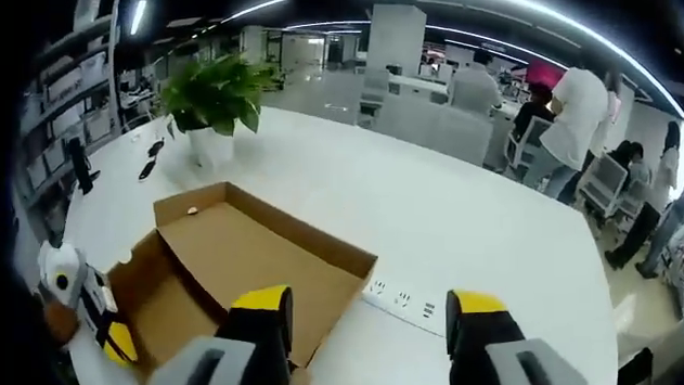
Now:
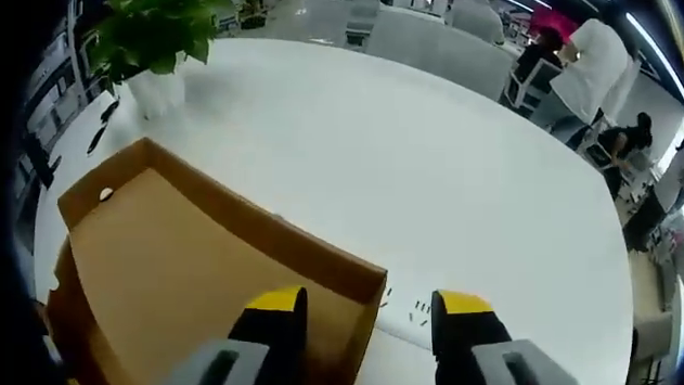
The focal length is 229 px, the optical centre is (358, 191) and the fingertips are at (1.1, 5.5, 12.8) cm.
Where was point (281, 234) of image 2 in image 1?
[323, 239]
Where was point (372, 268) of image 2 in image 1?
[369, 255]
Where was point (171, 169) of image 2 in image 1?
[245, 204]
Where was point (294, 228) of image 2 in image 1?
[328, 237]
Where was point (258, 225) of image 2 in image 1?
[309, 234]
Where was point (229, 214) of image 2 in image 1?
[289, 229]
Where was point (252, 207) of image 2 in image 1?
[305, 224]
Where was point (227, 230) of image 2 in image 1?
[284, 238]
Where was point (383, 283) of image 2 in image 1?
[374, 264]
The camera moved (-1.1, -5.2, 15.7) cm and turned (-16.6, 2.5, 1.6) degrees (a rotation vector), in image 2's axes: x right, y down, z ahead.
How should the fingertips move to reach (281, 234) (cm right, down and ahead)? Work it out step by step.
In image 1: (323, 239)
Lens distortion: small
Corrected for the turn = (323, 239) rotated by (16.6, -2.5, -1.6) degrees = (314, 173)
Shift in y = 173 - 234 = -61 px
Pixels from centre = 173 - 191 = -18 px
Depth = (focal length · move down - pixels from centre · move ahead) / shift = (229 · (-5.2) - (-18) · 15.7) / (-61) = (-1190.8 - (-282.6)) / (-61) = -908.2 / (-61) = 14.9 cm
Right of the camera ≈ -5.3 cm
Down from the camera ≈ 3.0 cm
Offset = (right, down, depth) - fingertips = (-5.3, 3.0, 14.9) - (1.1, 5.5, 12.8) = (-6.4, -2.5, 2.1) cm
Between the fingers? no
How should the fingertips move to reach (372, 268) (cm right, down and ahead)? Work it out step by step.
In image 1: (369, 255)
Lens distortion: small
Corrected for the turn = (369, 255) rotated by (16.6, -2.5, -1.6) degrees = (360, 187)
Shift in y = 187 - 268 = -81 px
Pixels from centre = 187 - 191 = -4 px
Depth = (focal length · move down - pixels from centre · move ahead) / shift = (229 · (-5.2) - (-4) · 15.7) / (-81) = (-1190.8 - (-62.8)) / (-81) = -1128 / (-81) = 13.9 cm
Right of the camera ≈ 0.9 cm
Down from the camera ≈ 4.9 cm
Offset = (right, down, depth) - fingertips = (0.9, 4.9, 13.9) - (1.1, 5.5, 12.8) = (-0.2, -0.6, 1.1) cm
Between the fingers? maybe
